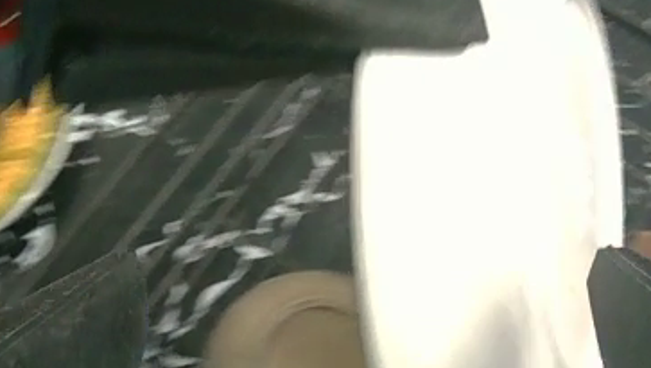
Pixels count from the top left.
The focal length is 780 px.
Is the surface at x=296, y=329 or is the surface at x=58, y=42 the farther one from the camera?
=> The surface at x=296, y=329.
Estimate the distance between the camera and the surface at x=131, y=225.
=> 462 mm.
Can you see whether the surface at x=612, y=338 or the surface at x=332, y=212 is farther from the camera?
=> The surface at x=332, y=212.
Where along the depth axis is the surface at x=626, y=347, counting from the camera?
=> 124 mm.
